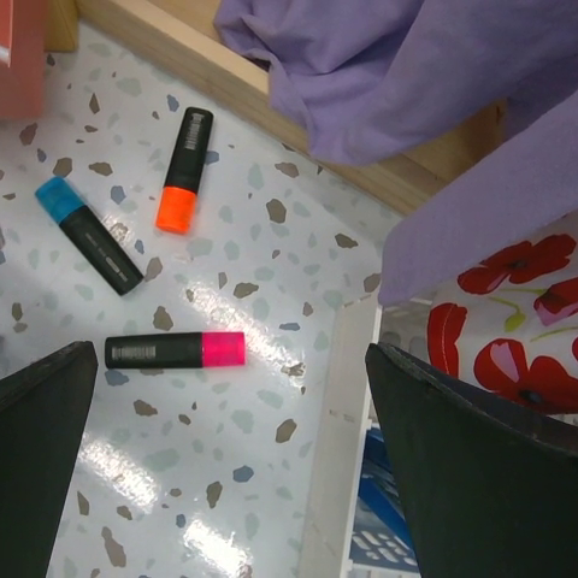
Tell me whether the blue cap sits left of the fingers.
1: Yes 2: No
1: Yes
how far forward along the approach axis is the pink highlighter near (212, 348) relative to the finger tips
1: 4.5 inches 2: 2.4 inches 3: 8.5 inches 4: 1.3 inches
1: 4.5 inches
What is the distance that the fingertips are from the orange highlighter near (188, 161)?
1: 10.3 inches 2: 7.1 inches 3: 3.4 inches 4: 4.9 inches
1: 10.3 inches
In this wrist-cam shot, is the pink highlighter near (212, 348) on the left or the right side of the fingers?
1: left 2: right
1: left
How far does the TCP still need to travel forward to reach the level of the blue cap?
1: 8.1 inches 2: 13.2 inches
1: 8.1 inches
